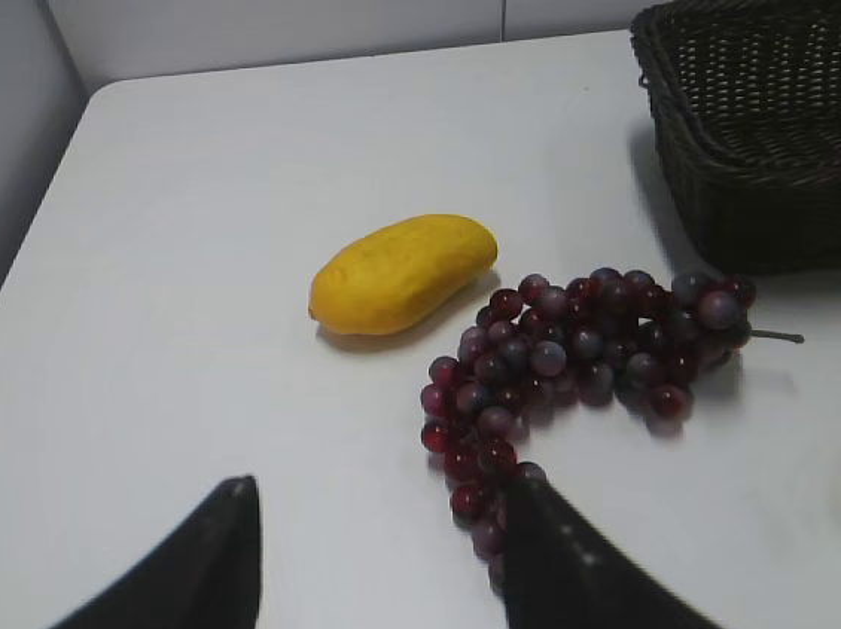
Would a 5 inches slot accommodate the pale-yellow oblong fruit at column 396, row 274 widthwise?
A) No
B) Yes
B
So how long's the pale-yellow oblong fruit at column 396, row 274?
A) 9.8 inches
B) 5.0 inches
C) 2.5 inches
B
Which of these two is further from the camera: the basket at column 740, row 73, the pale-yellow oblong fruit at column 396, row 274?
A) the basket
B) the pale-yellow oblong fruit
A
